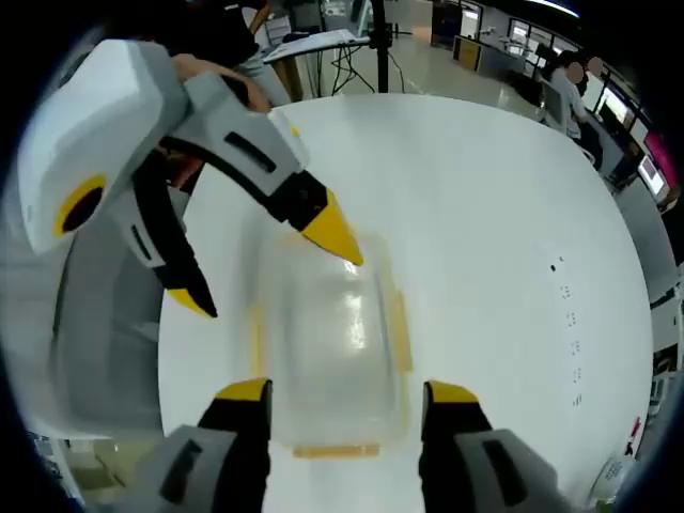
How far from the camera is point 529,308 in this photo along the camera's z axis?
209mm

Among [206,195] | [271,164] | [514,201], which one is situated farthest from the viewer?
[206,195]

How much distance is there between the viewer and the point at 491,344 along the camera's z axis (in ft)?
0.660

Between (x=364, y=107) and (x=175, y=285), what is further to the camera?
(x=364, y=107)

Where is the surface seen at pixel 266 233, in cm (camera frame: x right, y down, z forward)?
(-10.1, -5.3, 27.9)

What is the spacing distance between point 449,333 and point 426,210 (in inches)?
6.24

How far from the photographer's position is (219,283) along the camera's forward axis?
0.258 m

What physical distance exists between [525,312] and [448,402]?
21.9 cm

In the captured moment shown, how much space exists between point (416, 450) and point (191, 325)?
30.5cm

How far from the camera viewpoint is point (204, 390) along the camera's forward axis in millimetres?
207

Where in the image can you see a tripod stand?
(379, 43)

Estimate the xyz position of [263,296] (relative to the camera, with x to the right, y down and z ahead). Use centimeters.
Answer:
(-9.3, 2.6, 24.6)

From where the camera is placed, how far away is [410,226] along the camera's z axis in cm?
26.4

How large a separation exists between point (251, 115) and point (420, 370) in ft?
0.780

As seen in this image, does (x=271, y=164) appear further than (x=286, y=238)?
No

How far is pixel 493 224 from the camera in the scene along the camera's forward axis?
256mm

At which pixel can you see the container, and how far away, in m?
(331, 331), 0.225 m

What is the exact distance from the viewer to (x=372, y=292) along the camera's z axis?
0.779 ft

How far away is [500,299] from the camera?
21.8cm
